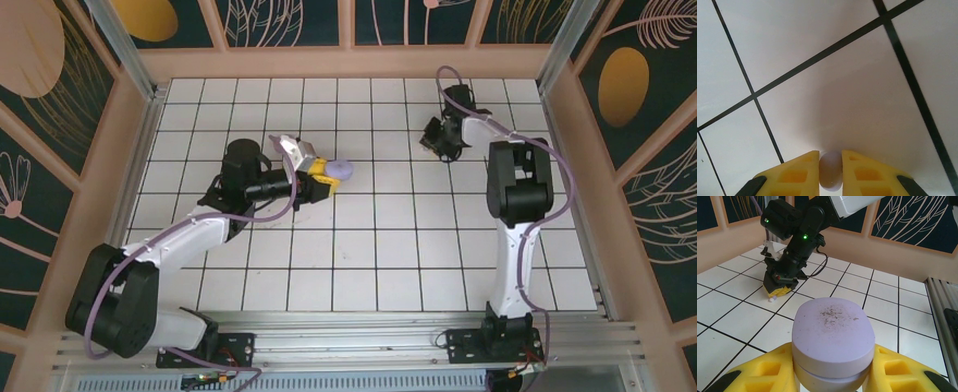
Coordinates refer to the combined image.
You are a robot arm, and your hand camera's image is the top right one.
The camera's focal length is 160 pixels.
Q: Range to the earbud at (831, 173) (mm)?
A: 80 mm.
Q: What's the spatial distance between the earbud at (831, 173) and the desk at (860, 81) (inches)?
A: 1.9 in.
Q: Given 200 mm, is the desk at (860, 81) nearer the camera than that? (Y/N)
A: Y.
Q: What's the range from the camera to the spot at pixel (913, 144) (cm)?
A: 7.7 cm.
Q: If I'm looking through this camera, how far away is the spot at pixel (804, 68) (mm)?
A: 96 mm.
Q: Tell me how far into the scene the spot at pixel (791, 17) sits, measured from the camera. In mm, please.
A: 93 mm.
